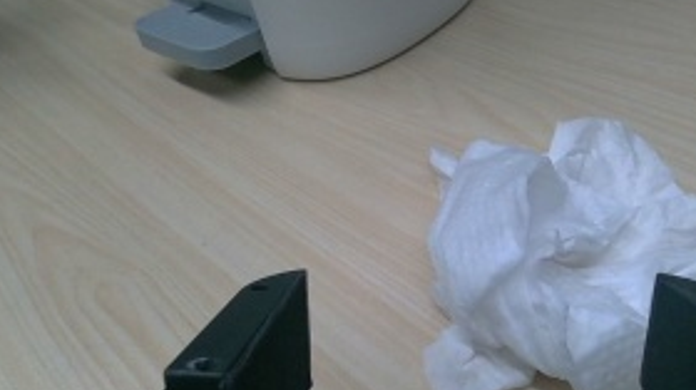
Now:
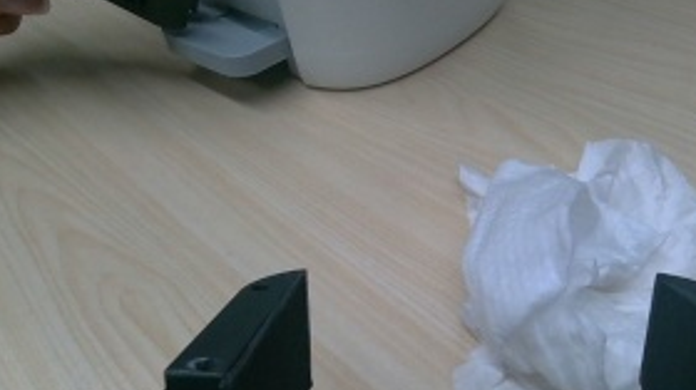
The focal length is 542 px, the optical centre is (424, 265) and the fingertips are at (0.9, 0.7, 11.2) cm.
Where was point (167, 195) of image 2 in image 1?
[143, 189]
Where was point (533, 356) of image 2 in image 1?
[498, 329]
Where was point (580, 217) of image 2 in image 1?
[542, 190]
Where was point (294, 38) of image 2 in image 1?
[266, 30]
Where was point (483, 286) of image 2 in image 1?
[447, 261]
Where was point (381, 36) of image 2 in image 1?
[353, 26]
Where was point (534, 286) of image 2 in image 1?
[494, 257]
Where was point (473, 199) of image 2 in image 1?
[444, 182]
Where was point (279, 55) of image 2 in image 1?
[252, 48]
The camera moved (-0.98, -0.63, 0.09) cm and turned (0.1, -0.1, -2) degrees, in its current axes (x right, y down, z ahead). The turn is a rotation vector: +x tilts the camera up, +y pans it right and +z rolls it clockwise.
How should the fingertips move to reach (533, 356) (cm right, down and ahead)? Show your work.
Same point in image 1: (498, 329)
Lens distortion: small
Without the rotation = (498, 329) rotated by (-0.1, 0.1, 2) degrees = (497, 333)
Parallax in x = 497 - 533 = -36 px
Pixels from centre = 497 - 424 = 73 px
Depth = (focal length * move right - pixels from centre * move ahead) / parallax = (542 * (-0.98) - 73 * 0.09) / (-36) = (-531.16 - 6.57) / (-36) = -537.73 / (-36) = 14.9 cm
Right of the camera = (x - centre x) * depth / focal length = (533 - 424) * 14.9 / 542 = 3.0 cm
Down from the camera = (y - centre y) * depth / focal length = (356 - 265) * 14.9 / 542 = 2.5 cm
From the fingertips = (right, down, depth) - fingertips = (3.0, 2.5, 14.9) - (0.9, 0.7, 11.2) = (2.1, 1.8, 3.7) cm
Between the fingers? no
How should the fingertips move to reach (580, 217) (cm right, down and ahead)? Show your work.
Same point in image 1: (542, 190)
Lens distortion: small
Without the rotation = (542, 190) rotated by (-0.1, 0.1, 2) degrees = (545, 195)
Parallax in x = 545 - 580 = -35 px
Pixels from centre = 545 - 424 = 121 px
Depth = (focal length * move right - pixels from centre * move ahead) / parallax = (542 * (-0.98) - 121 * 0.09) / (-35) = (-531.16 - 10.89) / (-35) = -542.05 / (-35) = 15.5 cm
Right of the camera = (x - centre x) * depth / focal length = (580 - 424) * 15.5 / 542 = 4.5 cm
Down from the camera = (y - centre y) * depth / focal length = (217 - 265) * 15.5 / 542 = -1.4 cm
From the fingertips = (right, down, depth) - fingertips = (4.5, -1.4, 15.5) - (0.9, 0.7, 11.2) = (3.6, -2.1, 4.3) cm
Between the fingers? no
